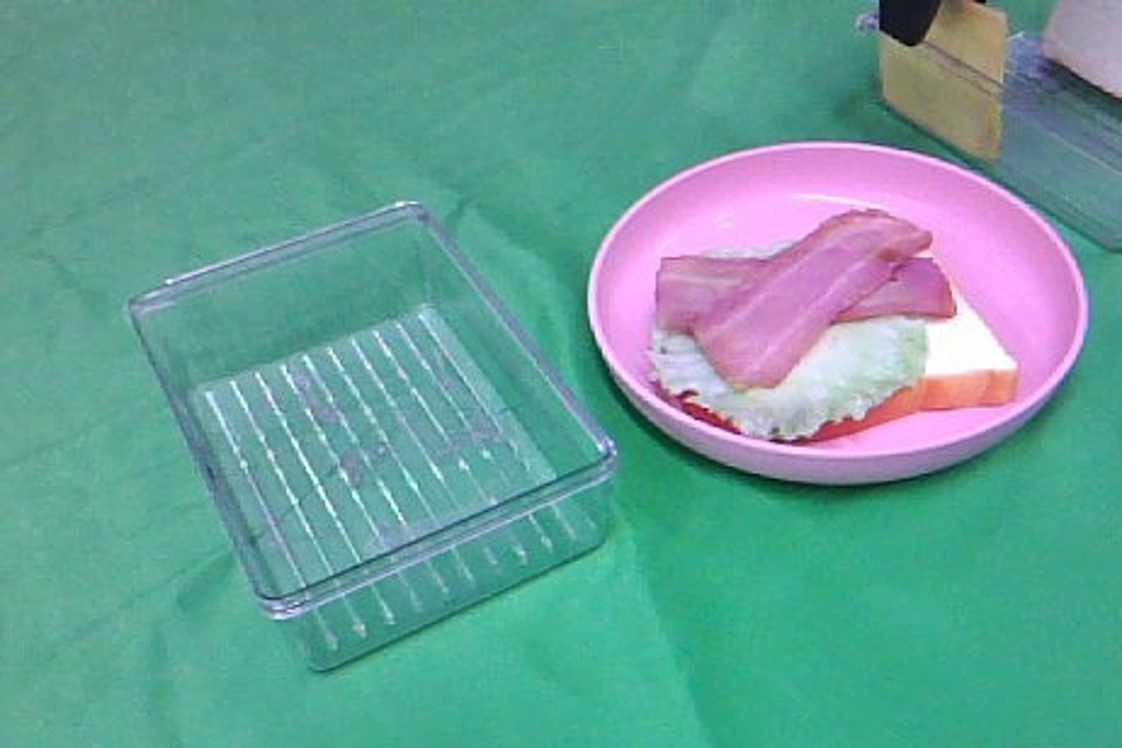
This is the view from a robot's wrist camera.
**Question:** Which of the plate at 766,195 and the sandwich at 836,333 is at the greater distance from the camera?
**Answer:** It would be the plate.

